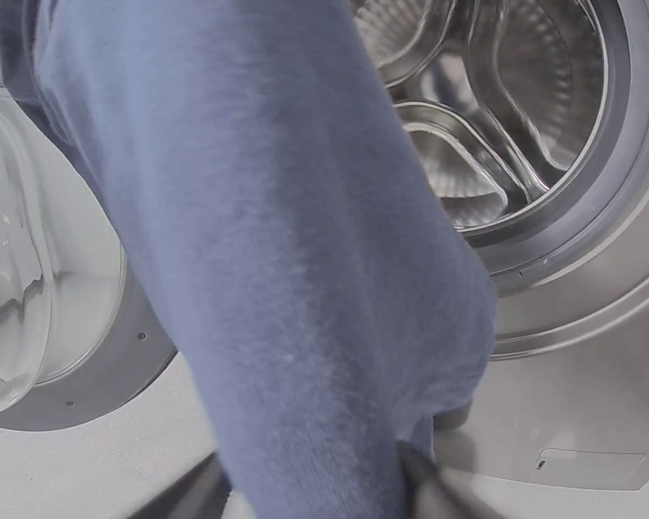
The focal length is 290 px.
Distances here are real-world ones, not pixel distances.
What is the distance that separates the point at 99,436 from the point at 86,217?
0.64 meters

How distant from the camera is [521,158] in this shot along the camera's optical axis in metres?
0.38

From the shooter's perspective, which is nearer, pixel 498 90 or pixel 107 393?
pixel 107 393

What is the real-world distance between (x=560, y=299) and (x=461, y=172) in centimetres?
30.9

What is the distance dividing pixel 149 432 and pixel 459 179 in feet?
2.54

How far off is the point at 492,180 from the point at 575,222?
0.989 feet

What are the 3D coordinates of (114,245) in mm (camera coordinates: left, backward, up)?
(191, -232, 16)

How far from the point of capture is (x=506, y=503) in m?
0.27

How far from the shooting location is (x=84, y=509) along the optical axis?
12.99 inches

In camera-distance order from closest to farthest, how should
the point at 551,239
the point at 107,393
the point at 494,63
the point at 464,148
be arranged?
the point at 551,239 → the point at 107,393 → the point at 494,63 → the point at 464,148

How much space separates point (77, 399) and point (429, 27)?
0.65 metres

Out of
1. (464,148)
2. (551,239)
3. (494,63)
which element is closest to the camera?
(551,239)

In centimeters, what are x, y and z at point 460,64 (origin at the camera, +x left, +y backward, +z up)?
(-19.2, -35.7, 27.8)

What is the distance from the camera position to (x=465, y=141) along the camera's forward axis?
410mm

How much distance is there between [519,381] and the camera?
0.710ft

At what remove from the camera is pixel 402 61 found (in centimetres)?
39.4

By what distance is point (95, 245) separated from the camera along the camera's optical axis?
0.719ft

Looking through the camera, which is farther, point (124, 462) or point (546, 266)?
point (124, 462)

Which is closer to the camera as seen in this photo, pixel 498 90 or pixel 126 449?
pixel 498 90

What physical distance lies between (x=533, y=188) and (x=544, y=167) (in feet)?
0.12

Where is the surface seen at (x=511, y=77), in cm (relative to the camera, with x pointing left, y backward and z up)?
(-25.8, -33.6, 25.6)

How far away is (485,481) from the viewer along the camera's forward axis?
302 millimetres

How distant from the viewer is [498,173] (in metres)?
0.41
